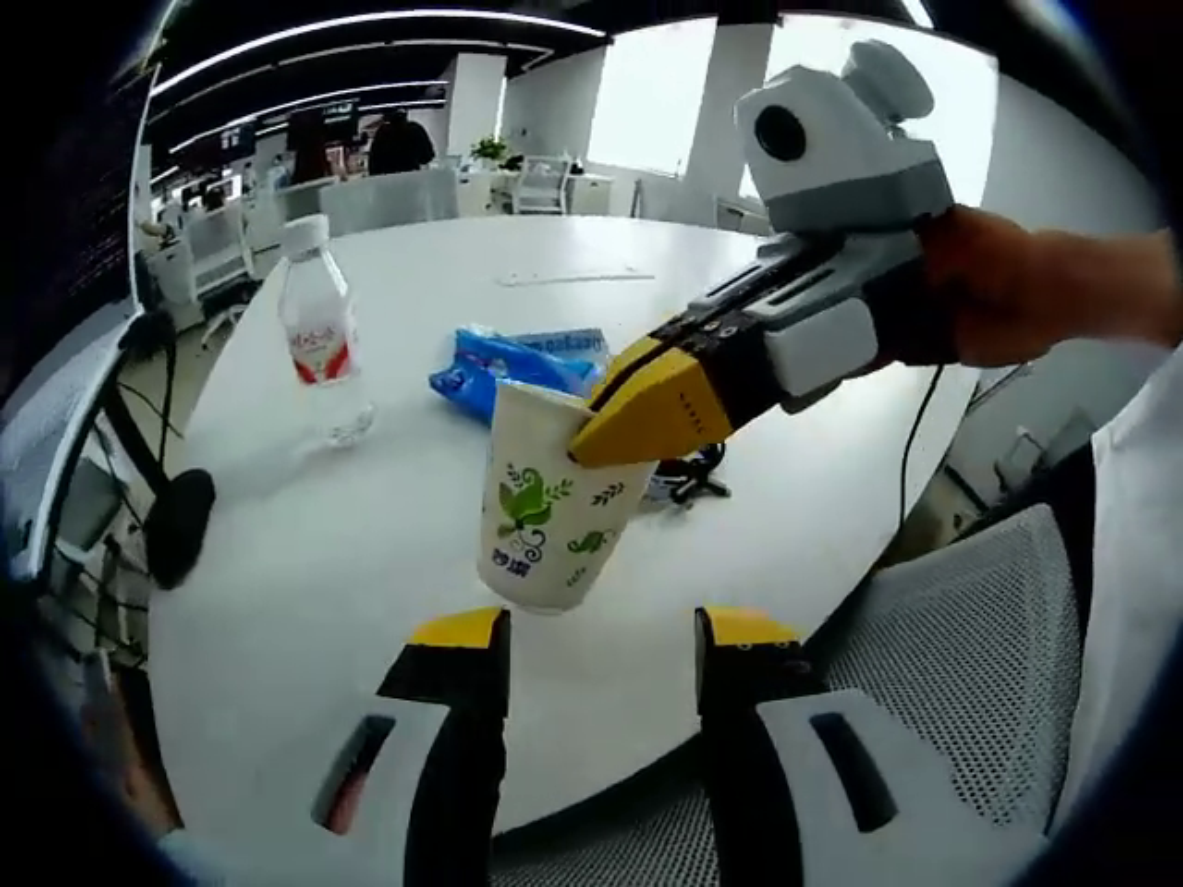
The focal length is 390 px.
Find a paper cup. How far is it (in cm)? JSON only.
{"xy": [553, 501], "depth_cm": 13.5}
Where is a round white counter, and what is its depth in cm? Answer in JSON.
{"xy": [333, 571], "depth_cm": 18.5}
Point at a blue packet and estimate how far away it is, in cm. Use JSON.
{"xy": [527, 357], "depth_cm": 31.4}
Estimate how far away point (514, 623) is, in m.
0.190
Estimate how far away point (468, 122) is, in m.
3.978
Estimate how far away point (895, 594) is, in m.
0.203
